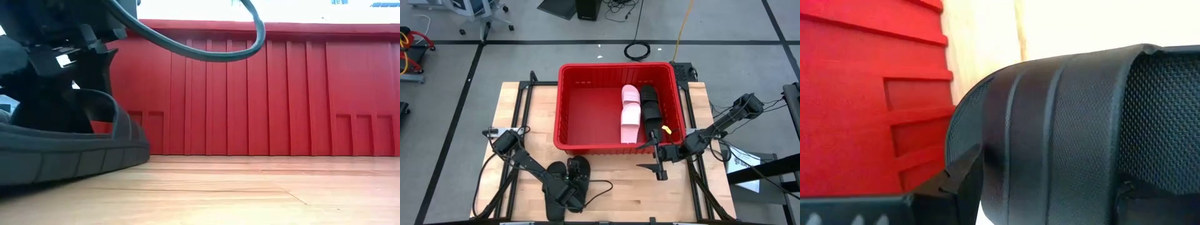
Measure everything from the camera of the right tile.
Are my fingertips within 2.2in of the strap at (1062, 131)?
yes
